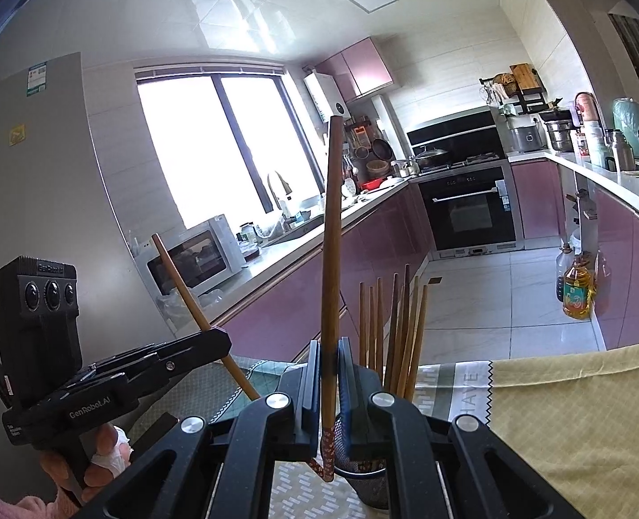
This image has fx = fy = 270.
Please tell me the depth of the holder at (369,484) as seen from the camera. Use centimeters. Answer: 16.7 cm
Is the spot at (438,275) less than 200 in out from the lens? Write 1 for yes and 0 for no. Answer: 1
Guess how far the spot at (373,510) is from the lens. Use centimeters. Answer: 18.4 cm
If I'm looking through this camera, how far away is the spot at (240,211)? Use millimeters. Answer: 1768 mm
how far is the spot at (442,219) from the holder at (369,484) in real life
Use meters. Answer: 2.367 m
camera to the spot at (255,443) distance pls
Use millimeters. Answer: 58 mm
